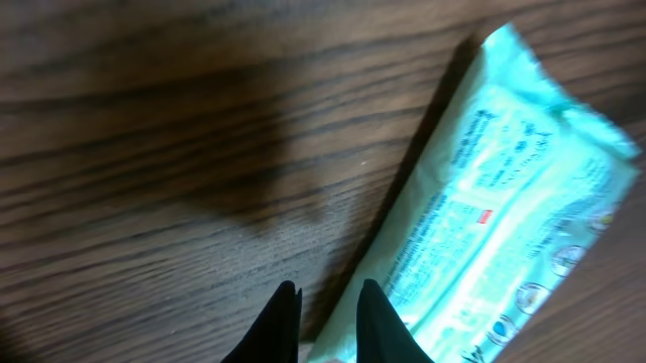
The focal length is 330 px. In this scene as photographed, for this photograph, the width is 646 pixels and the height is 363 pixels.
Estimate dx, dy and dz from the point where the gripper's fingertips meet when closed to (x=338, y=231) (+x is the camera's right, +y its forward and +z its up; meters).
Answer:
(0.006, 0.020, 0.017)

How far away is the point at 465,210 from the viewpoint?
3.98 inches

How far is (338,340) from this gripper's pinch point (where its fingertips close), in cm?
3.5

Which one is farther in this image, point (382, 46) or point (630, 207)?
point (630, 207)

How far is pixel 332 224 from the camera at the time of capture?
0.371 feet

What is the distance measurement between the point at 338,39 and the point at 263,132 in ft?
0.109

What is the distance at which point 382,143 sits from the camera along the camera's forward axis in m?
0.106

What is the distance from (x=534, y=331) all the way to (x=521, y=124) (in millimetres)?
141

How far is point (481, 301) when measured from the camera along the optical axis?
0.121 meters

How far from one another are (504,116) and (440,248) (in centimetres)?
4.4

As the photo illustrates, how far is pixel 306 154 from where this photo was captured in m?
0.101

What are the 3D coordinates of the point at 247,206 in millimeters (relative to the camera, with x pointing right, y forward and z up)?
(-24, 102, -7)

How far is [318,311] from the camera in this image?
0.127 m

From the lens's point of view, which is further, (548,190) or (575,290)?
(575,290)

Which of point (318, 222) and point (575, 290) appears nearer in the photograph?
point (318, 222)

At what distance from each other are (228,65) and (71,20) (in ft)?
0.114

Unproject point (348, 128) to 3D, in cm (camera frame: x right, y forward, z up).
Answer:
(0.7, 10.1, 1.7)

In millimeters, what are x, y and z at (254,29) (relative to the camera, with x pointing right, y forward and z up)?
(-18, 84, 39)

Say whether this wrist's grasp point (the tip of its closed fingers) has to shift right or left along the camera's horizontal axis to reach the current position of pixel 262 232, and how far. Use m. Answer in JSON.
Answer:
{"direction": "left", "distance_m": 0.019}

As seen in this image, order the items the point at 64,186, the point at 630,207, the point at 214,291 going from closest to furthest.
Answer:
the point at 64,186 → the point at 214,291 → the point at 630,207

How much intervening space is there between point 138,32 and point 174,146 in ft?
0.094

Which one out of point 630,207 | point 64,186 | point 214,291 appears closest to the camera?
point 64,186

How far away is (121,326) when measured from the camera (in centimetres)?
10.6

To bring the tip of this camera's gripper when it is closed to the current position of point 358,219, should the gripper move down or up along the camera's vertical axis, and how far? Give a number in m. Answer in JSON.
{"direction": "up", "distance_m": 0.021}

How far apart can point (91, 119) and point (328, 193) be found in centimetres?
6.8

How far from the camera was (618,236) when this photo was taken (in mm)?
164

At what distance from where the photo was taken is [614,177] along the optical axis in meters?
0.108
